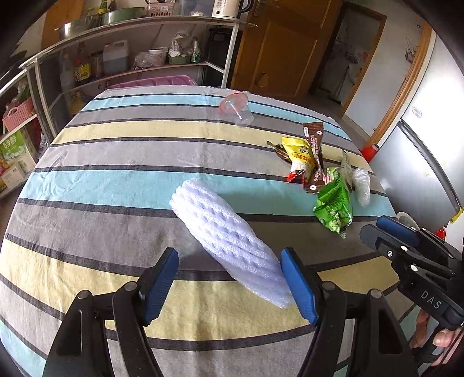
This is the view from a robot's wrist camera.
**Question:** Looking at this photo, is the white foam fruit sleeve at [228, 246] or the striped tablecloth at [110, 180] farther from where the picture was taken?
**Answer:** The striped tablecloth

